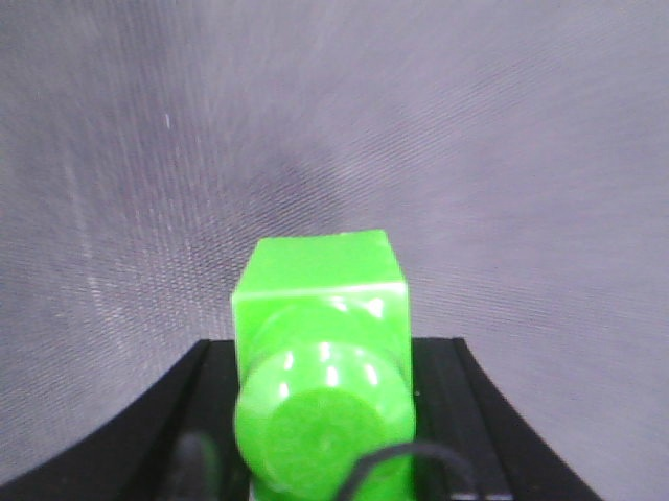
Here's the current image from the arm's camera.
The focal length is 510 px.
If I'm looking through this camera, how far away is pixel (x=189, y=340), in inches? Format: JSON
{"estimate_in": 7.4}
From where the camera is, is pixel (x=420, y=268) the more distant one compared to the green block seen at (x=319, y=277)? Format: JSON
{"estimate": true}
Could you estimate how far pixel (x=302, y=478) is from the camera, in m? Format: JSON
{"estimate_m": 0.079}
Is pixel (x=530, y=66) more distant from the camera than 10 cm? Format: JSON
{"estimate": true}
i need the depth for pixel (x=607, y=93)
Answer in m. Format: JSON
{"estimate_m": 0.188}
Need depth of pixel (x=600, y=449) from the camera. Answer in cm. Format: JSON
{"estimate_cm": 20.2}
